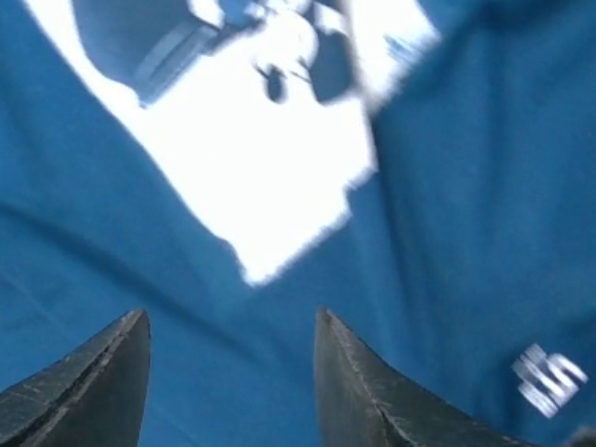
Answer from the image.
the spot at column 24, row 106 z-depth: 286 mm
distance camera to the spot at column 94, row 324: 273 mm
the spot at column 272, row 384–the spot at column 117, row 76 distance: 153 mm
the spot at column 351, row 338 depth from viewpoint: 121 mm
